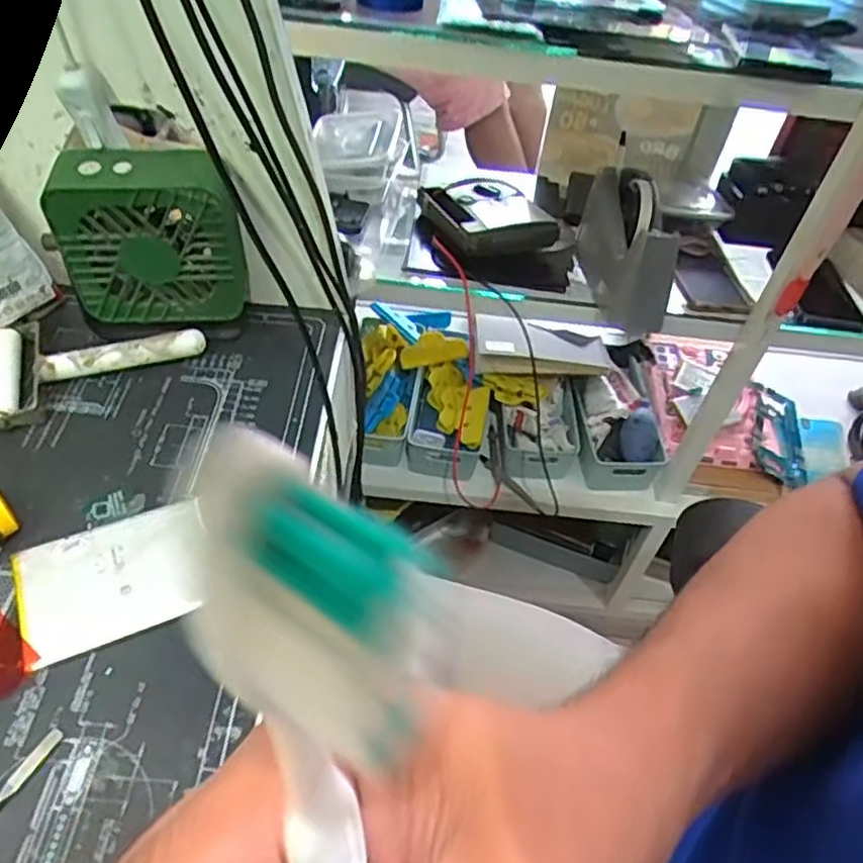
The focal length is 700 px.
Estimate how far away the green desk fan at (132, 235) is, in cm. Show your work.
Endpoints: (52, 235), (241, 237)
Real size: about 11.1 cm
Apparent size = sqrt((241 - 52)^2 + (237 - 235)^2) = 189 px
Depth = focal length * real size / apparent size = 700 * 11.1 / 189 = 41.1 cm
